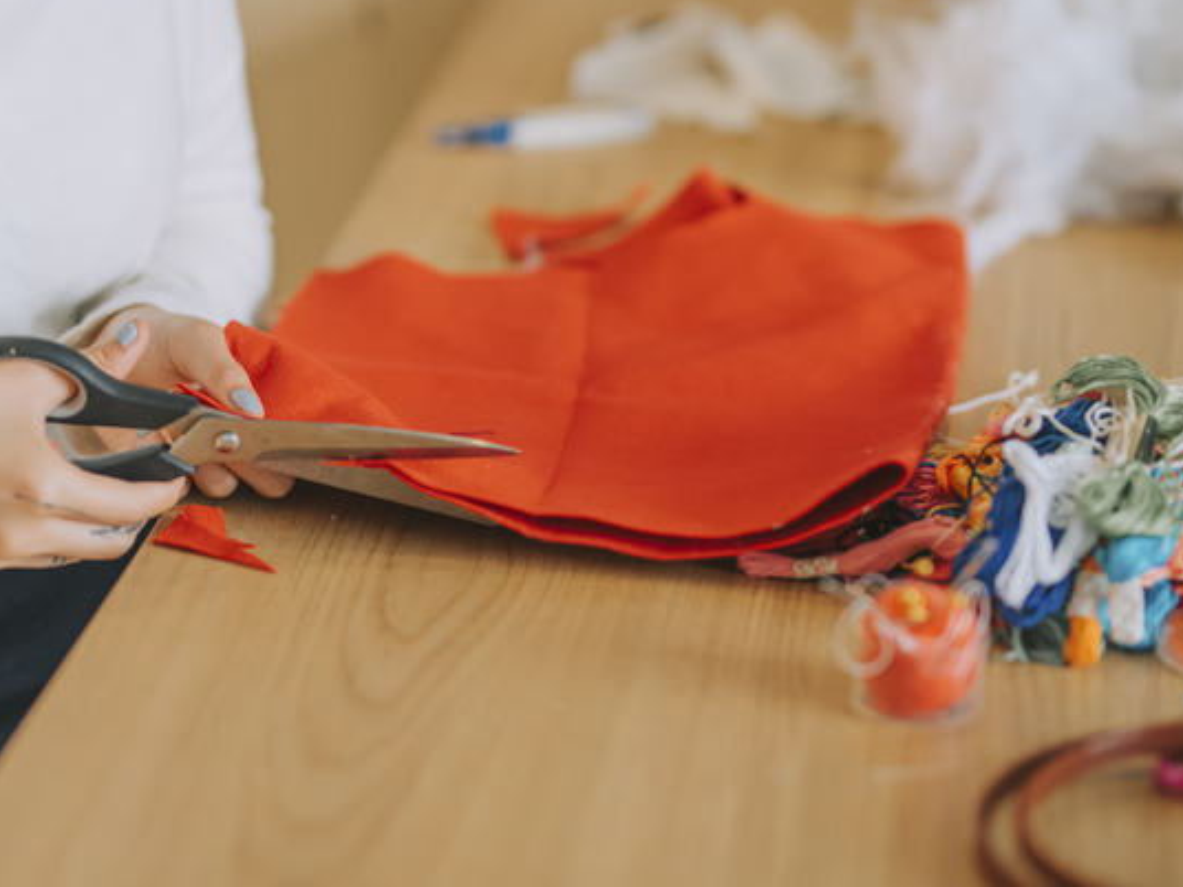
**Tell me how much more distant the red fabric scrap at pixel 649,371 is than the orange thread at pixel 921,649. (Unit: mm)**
229

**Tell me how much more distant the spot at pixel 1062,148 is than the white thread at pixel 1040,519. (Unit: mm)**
412

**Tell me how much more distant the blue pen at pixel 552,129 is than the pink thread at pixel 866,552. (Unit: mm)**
535

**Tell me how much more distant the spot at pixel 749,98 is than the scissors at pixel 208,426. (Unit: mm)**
555

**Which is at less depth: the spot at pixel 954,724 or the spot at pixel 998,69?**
spot at pixel 954,724

